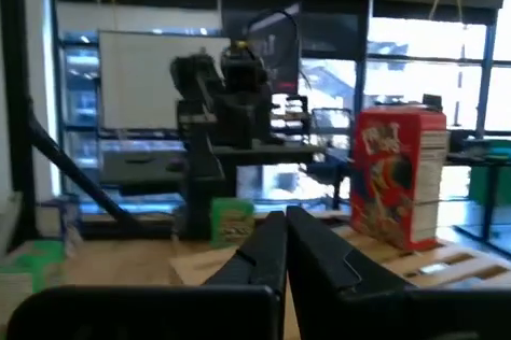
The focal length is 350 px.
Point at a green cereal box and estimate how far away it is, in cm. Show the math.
Location: (232, 209)
Edge pixels: (211, 222), (253, 222)
Apparent size = 253 - 211 = 42 px
True size ≈ 7.7 cm
Distance from the camera = focal length · true size / apparent size = 350 · 7.7 / 42 = 64.2 cm
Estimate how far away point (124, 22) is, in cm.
331.4
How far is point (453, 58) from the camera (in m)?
3.641
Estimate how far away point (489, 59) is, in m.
3.669
